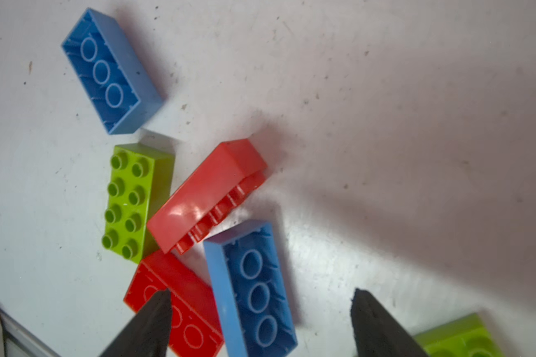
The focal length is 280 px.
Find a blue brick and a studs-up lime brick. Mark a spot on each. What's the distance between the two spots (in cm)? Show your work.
Blue brick: at (126, 99), depth: about 16.0 cm
Studs-up lime brick: at (143, 166), depth: about 15.7 cm
Offset in the image plane: about 3.8 cm
Depth offset = 16.0 - 15.7 = 0.3 cm
Total distance = sqrt(offset in the image plane^2 + depth offset^2) = sqrt(3.8^2 + 0.3^2) = 3.8 cm
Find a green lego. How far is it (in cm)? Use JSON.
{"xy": [458, 344], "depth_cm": 11.8}
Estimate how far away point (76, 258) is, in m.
0.216
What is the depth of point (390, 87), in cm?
12.9
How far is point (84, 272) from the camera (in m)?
0.214
